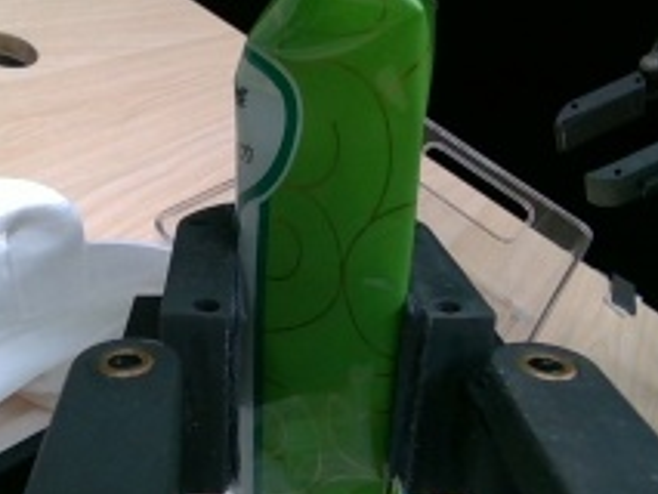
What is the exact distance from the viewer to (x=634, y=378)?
487 millimetres

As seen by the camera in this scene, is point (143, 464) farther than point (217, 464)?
No

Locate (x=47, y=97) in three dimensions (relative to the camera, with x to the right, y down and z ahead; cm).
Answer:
(-19.0, -10.2, 43.6)

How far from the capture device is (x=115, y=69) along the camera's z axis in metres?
0.501

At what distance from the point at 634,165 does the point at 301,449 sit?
24.4 cm

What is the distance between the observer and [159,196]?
0.412 meters

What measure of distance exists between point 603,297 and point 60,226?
46.5 centimetres

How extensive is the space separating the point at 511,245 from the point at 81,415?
493mm

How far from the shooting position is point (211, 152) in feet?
1.556

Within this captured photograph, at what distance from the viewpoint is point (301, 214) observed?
0.083m

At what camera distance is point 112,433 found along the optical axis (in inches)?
2.45

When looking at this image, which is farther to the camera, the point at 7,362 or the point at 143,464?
the point at 7,362

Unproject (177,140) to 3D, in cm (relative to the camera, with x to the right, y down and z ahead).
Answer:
(-10.7, -7.5, 46.6)

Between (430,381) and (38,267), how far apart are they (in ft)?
0.513

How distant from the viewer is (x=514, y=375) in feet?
0.254

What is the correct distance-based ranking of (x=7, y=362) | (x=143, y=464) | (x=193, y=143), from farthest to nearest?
(x=193, y=143)
(x=7, y=362)
(x=143, y=464)

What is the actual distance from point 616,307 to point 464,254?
14.1 cm

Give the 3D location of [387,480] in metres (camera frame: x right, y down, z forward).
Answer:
(0.008, 0.032, 0.093)

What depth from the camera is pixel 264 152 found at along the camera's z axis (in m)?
0.081

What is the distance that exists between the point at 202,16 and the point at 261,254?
0.609 meters

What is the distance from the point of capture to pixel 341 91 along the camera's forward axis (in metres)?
0.078

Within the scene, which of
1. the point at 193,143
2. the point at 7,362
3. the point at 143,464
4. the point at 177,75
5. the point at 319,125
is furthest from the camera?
the point at 177,75
